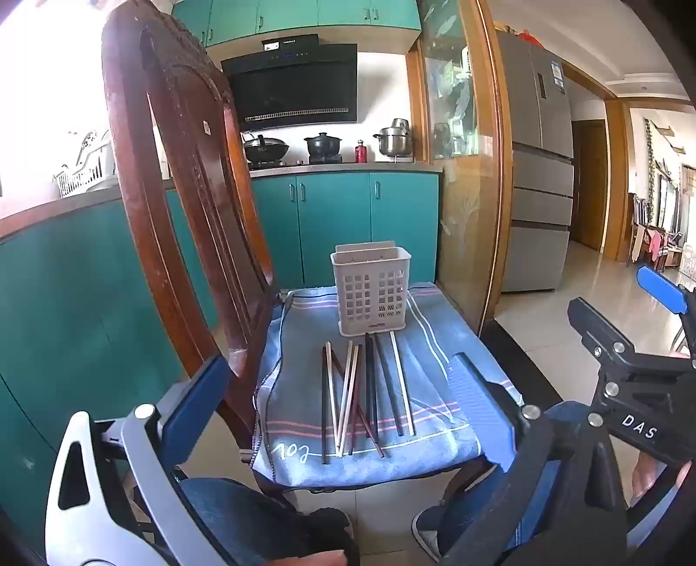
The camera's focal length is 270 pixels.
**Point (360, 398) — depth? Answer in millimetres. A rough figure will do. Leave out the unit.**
322

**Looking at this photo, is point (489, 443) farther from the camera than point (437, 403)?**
no

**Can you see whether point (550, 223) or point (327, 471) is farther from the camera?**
point (550, 223)

